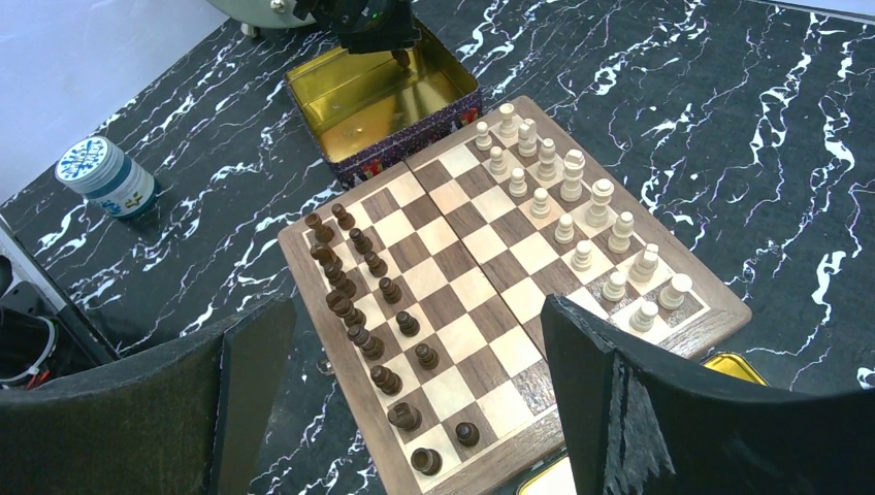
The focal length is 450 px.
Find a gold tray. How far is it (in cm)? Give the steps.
Location: (362, 97)
Opposite edges: (306, 120), (447, 50)
Apparent span = sqrt((447 - 306)^2 + (120 - 50)^2) = 157 px
Real span ≈ 17.8 cm
Distance = focal length * real span / apparent span = 450 * 17.8 / 157 = 51.0 cm
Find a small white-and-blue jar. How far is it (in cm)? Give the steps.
Location: (95, 170)
Opposite edges: (92, 202), (124, 154)
Apparent span = sqrt((124 - 92)^2 + (202 - 154)^2) = 58 px
Real span ≈ 6.3 cm
Distance = focal length * real span / apparent span = 450 * 6.3 / 58 = 48.9 cm
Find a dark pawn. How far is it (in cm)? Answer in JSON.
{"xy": [465, 430], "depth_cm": 29.0}
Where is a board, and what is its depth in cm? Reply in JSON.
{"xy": [509, 239], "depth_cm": 37.8}
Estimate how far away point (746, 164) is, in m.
0.40
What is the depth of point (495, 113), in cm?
45.1
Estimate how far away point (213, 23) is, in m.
0.70
